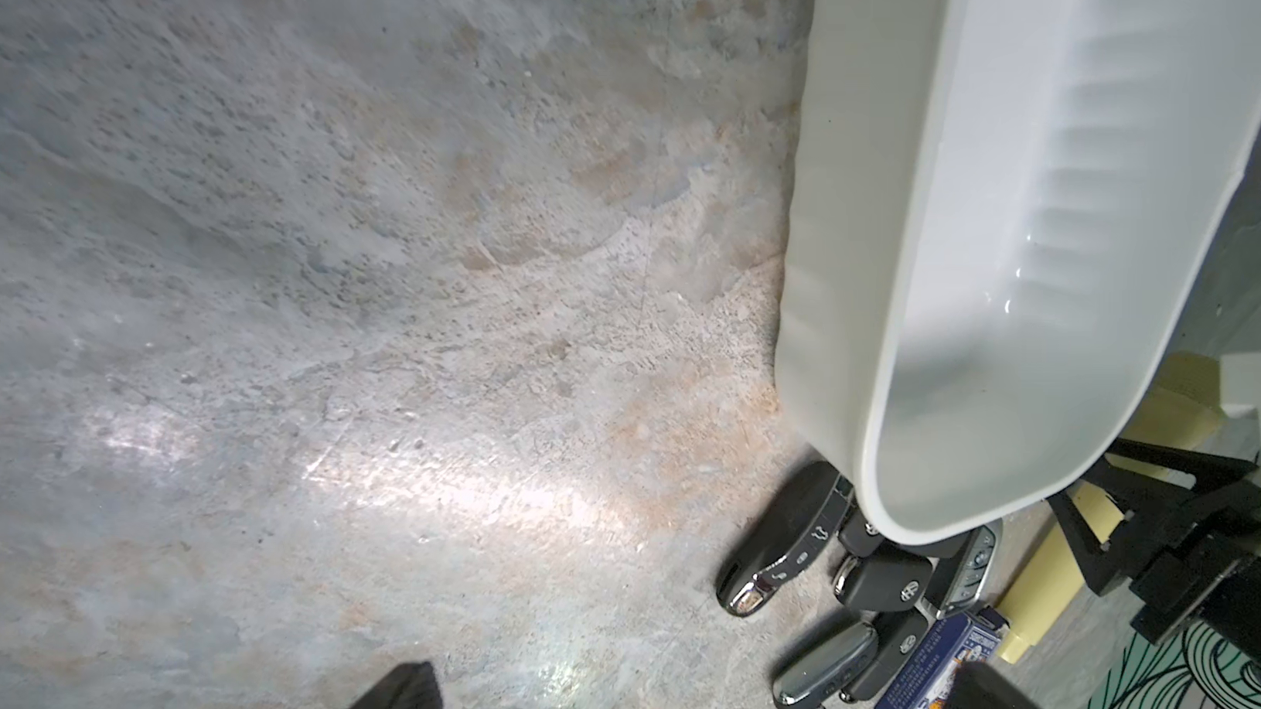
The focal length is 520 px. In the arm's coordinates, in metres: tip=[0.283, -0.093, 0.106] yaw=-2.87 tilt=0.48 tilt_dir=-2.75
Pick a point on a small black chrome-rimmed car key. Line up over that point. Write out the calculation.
Small black chrome-rimmed car key: pixel (802, 519)
Going straight down, the gripper lands at: (554, 440)
Error right in the image ≈ 0.098 m
Error up in the image ≈ -0.054 m
Image right, in the arm's axes = (cos(yaw), sin(yaw)) = (cos(-2.87), sin(-2.87)) = (-0.963, -0.268)
Image up, in the arm's axes = (-sin(yaw), cos(yaw)) = (0.268, -0.963)
Move = error right · image right + error up · image up = 0.098 · (-0.963, -0.268) + (-0.054) · (0.268, -0.963) = (-0.109, 0.026) m
New position = tip + move = (0.283, -0.093) + (-0.109, 0.026) = (0.174, -0.067) m
Length of the move = √((-0.109)² + 0.026²) = 0.112 m
Lined up already (within 0.02 m)? 0.112 ≥ 0.02, so no
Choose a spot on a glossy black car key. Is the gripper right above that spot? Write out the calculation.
Glossy black car key: pixel (900, 625)
Going straight down, the gripper lands at: (554, 440)
Error right in the image ≈ 0.185 m
Error up in the image ≈ -0.159 m
Image right, in the arm's axes = (cos(yaw), sin(yaw)) = (cos(-2.87), sin(-2.87)) = (-0.963, -0.268)
Image up, in the arm's axes = (-sin(yaw), cos(yaw)) = (0.268, -0.963)
Move = error right · image right + error up · image up = 0.185 · (-0.963, -0.268) + (-0.159) · (0.268, -0.963) = (-0.221, 0.104) m
New position = tip + move = (0.283, -0.093) + (-0.221, 0.104) = (0.062, 0.011) m
Length of the move = √((-0.221)² + 0.104²) = 0.244 m
Lined up (within 0.02 m)? 0.244 ≥ 0.02, so no
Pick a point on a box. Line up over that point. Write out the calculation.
Box: pixel (962, 639)
Going straight down, the gripper lands at: (554, 440)
Error right in the image ≈ 0.248 m
Error up in the image ≈ -0.198 m
Image right, in the arm's axes = (cos(yaw), sin(yaw)) = (cos(-2.87), sin(-2.87)) = (-0.963, -0.268)
Image up, in the arm's axes = (-sin(yaw), cos(yaw)) = (0.268, -0.963)
Move = error right · image right + error up · image up = 0.248 · (-0.963, -0.268) + (-0.198) · (0.268, -0.963) = (-0.292, 0.124) m
New position = tip + move = (0.283, -0.093) + (-0.292, 0.124) = (-0.009, 0.031) m
Length of the move = √((-0.292)² + 0.124²) = 0.317 m
Lined up already (within 0.02 m)? 0.317 ≥ 0.02, so no
